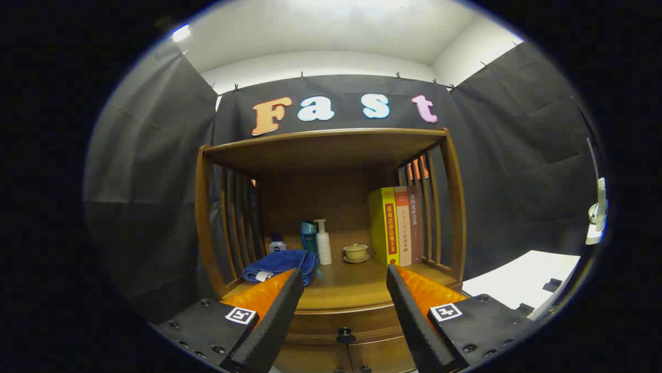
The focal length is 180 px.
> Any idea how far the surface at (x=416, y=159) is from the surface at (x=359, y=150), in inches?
8.2 inches.
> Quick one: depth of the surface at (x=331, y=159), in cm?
50.5 centimeters.
